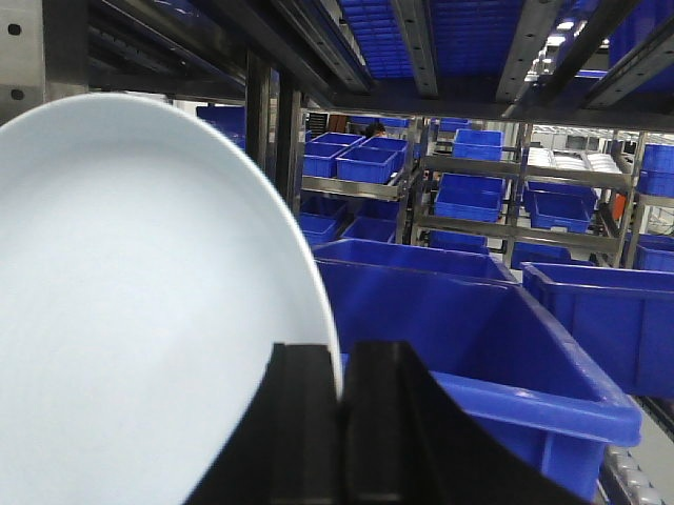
How far from the camera would you say pixel column 126, row 347 is? Answer in a sentence.

Pixel column 126, row 347 lies at roughly 15.8 centimetres from the camera.

Is pixel column 566, row 109 set back farther from the camera than pixel column 67, row 437? Write 1 for yes and 0 for no.

1

need distance pixel column 67, row 437 to pixel column 401, row 93
Answer in a sentence.

The actual distance between pixel column 67, row 437 and pixel column 401, row 93 is close to 105.5 centimetres.

which one closer to camera, pixel column 401, row 93 or pixel column 637, row 321? Answer in a sentence.

Between pixel column 637, row 321 and pixel column 401, row 93, the nearer to the camera turns out to be pixel column 637, row 321.

What's the z-distance of pixel column 320, row 286 from the camera? Answer in a sentence.

From where the picture was taken, pixel column 320, row 286 is about 12.5 centimetres away.

Depth estimate for pixel column 272, row 280, please. Tell me briefly.

Pixel column 272, row 280 is at a depth of 14.9 centimetres.

Judging from the image, how far is pixel column 320, row 286 from pixel column 566, row 109? Answer in a sentence.

The distance from pixel column 320, row 286 to pixel column 566, row 109 is 106.2 centimetres.

From pixel column 637, row 321, how far is pixel column 126, row 347? Answer in a sentence.

The distance of pixel column 637, row 321 from pixel column 126, row 347 is about 81.7 centimetres.

